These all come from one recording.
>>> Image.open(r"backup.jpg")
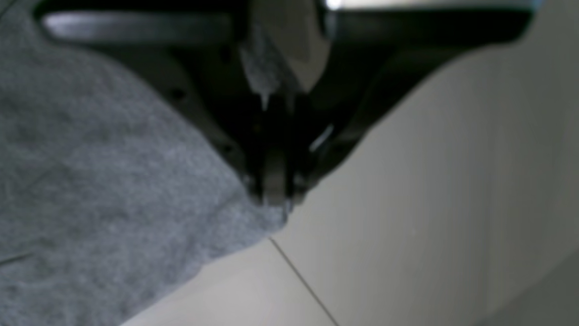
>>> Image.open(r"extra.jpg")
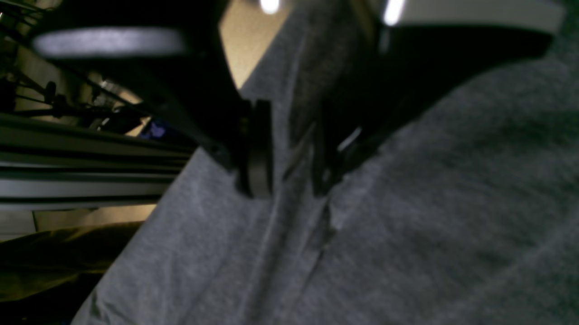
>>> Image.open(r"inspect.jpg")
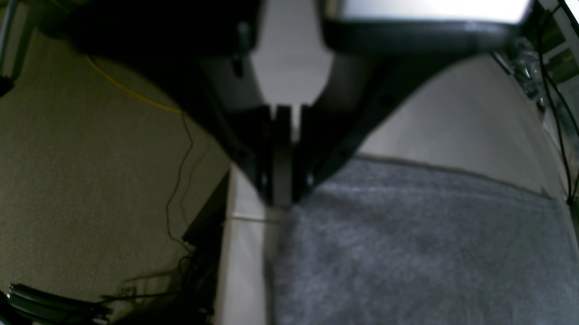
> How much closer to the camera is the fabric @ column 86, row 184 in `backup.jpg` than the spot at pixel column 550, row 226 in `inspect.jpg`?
7.7 centimeters
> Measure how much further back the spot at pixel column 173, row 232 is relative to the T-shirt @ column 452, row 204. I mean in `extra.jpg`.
6.7 centimeters
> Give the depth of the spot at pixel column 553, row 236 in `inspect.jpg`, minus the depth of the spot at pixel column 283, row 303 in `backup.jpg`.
4.0 centimeters
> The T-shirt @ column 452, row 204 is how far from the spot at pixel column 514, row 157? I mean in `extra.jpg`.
2.8 centimeters
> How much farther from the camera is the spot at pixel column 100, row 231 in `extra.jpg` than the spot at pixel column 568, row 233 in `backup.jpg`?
61.4 centimeters
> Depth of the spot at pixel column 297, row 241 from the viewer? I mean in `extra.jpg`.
13.4 centimeters
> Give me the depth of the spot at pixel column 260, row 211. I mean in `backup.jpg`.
22.2 centimeters
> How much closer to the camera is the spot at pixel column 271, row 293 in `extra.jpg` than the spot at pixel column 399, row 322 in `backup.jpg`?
11.4 centimeters
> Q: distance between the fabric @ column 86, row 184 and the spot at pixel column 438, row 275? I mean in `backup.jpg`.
30.7 centimeters
